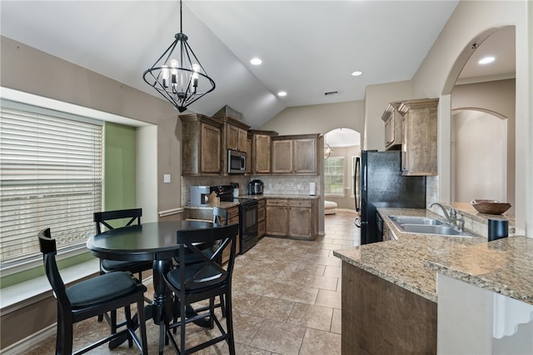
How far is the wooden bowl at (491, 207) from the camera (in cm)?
194.3
